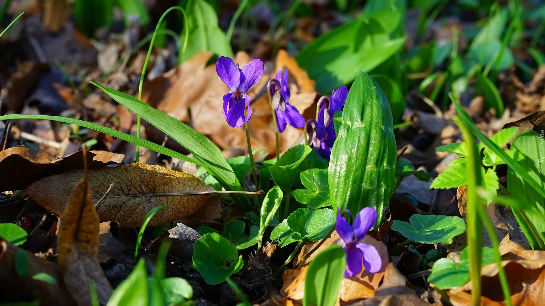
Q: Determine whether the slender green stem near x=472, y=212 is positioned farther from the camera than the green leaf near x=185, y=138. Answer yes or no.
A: no
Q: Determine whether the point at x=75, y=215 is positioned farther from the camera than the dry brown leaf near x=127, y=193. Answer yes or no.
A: no
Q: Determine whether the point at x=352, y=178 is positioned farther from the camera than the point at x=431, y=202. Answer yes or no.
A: no
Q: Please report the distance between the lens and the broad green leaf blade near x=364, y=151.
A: Somewhere near 161 mm.
